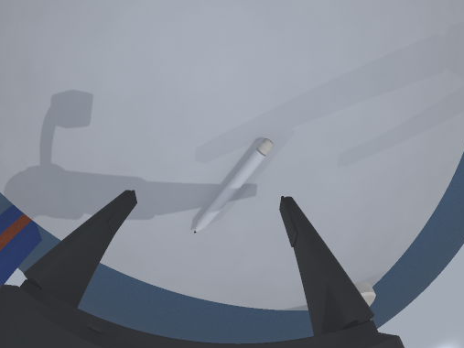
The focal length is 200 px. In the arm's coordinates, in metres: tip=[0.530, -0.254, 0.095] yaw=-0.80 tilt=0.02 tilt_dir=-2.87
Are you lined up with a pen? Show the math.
Pen: pixel (235, 183)
Spot straight below the gripper: (209, 184)
Offset right in the image ≈ 0.018 m
Offset up in the image ≈ 0.006 m
Image right, in the arm's axes = (cos(yaw), sin(yaw)) = (cos(-0.80), sin(-0.80)) = (0.697, -0.717)
Image up, in the arm's axes = (-sin(yaw), cos(yaw)) = (0.717, 0.697)
Move = offset right × image right + offset up × image up = 0.018 × (0.697, -0.717) + 0.006 × (0.717, 0.697) = (0.017, -0.009) m
Target = tip + move = (0.530, -0.254) + (0.017, -0.009) = (0.547, -0.263) m
Distance to move = √(0.017² + (-0.009)²) = 0.019 m
Lined up (within 0.02 m)? 0.019 < 0.02, so yes
